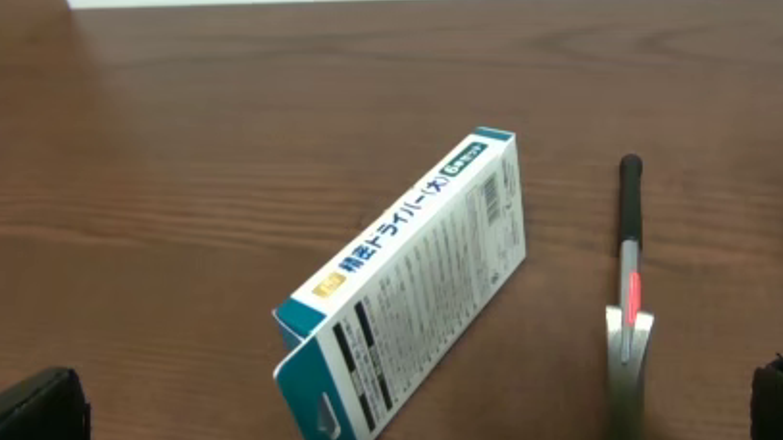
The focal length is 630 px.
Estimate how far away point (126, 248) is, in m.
0.366
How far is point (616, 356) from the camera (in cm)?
22.5
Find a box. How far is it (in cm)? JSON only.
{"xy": [374, 317], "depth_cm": 23.0}
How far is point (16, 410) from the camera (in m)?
0.075
